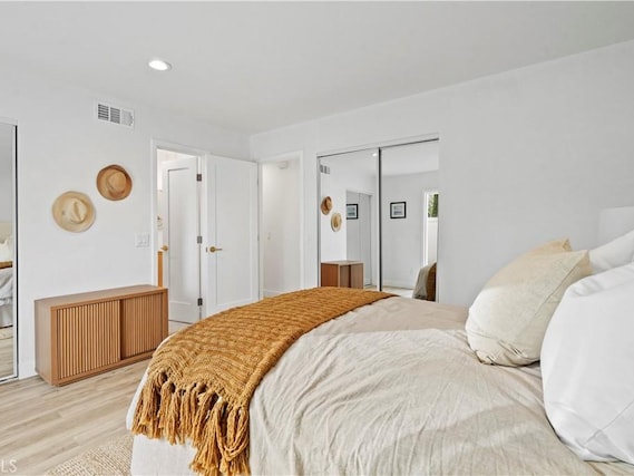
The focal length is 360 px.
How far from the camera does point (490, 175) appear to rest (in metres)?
3.12

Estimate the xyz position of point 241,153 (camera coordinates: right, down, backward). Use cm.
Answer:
(-100, -112, -479)

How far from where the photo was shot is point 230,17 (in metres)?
2.20

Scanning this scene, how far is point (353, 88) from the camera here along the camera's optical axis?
3.33 meters

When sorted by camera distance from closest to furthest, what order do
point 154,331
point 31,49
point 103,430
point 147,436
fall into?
point 147,436 < point 103,430 < point 31,49 < point 154,331

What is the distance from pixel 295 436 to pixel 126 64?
9.66ft

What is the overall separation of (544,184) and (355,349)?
7.94 feet

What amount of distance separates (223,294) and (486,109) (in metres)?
3.42

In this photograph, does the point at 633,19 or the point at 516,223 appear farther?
the point at 516,223

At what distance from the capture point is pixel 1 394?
2614 mm

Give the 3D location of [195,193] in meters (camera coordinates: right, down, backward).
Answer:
(-1.49, -0.55, -4.44)

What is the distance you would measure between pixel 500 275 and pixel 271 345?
0.90 metres

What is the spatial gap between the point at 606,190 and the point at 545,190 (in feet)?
1.23

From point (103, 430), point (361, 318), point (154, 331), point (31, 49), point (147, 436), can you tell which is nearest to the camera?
point (147, 436)

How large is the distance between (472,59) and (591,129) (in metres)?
1.01

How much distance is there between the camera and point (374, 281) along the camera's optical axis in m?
3.93

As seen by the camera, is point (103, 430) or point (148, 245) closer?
point (103, 430)

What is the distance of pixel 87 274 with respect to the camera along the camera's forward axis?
327cm

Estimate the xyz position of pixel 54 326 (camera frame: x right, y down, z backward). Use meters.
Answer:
(-1.96, 0.66, -2.69)

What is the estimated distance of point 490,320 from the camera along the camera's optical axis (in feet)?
3.92

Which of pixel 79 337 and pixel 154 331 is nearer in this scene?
pixel 79 337

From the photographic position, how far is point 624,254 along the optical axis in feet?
4.21

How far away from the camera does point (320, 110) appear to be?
155 inches
